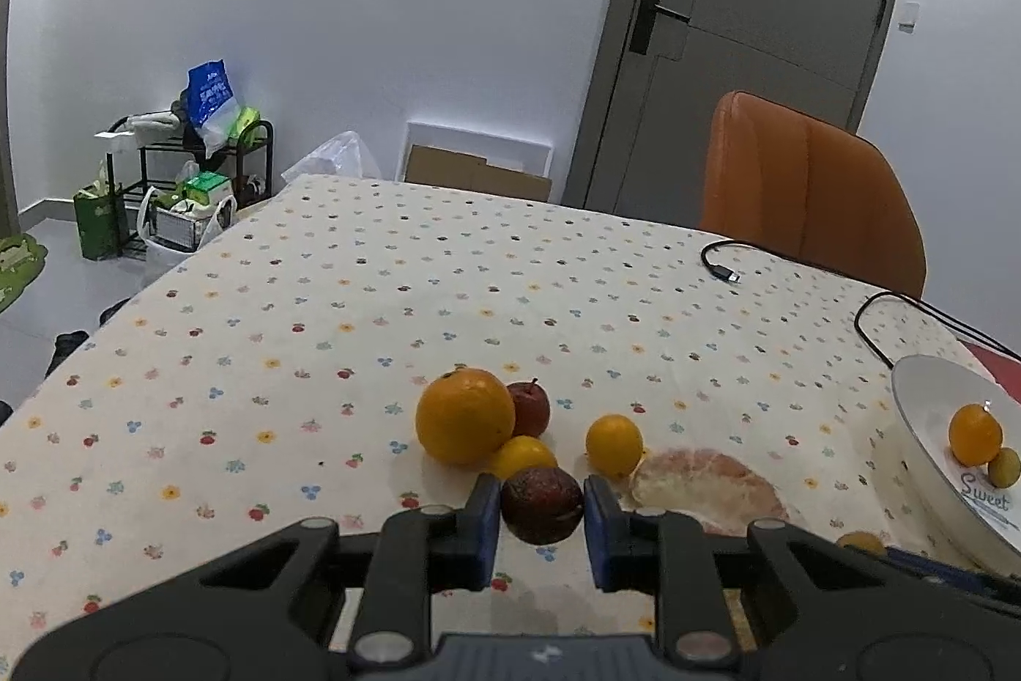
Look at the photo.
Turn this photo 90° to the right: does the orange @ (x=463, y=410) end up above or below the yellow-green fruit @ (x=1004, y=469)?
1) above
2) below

1

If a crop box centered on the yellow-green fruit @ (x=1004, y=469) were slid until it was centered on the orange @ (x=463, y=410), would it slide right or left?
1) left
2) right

1

